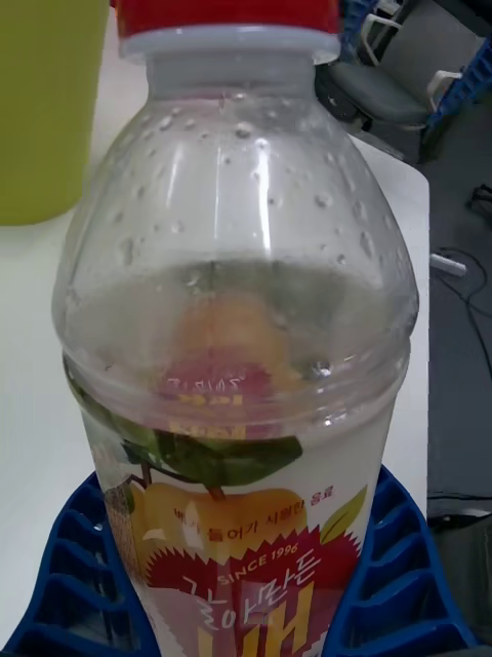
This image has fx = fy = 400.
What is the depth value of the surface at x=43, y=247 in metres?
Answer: 0.38
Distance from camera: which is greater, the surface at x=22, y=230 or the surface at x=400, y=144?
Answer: surface at x=400, y=144
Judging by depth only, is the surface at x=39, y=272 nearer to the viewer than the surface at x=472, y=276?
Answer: Yes
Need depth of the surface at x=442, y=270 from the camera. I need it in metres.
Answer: 2.18
